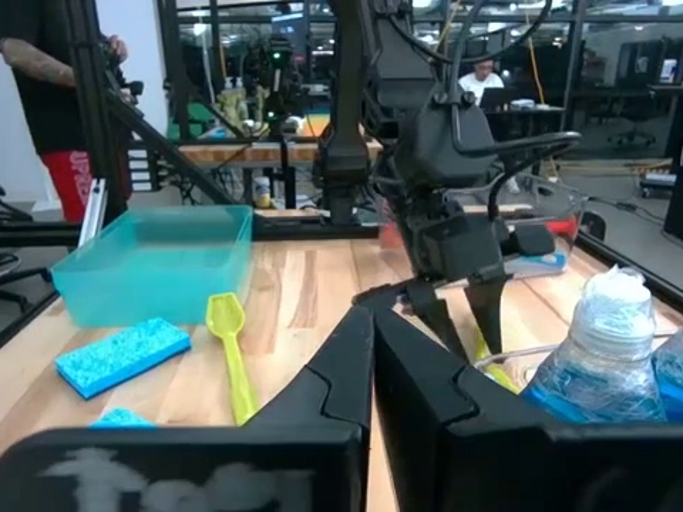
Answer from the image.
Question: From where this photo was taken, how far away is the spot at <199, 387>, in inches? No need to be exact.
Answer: approximately 16 in

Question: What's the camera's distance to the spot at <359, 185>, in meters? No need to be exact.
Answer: approximately 0.72 m

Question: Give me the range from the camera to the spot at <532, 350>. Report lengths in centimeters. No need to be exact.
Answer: approximately 44 cm

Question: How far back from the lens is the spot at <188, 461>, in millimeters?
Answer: approximately 33 mm

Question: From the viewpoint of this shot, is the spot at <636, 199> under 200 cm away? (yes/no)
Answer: no

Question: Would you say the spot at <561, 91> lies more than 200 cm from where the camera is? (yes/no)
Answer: yes

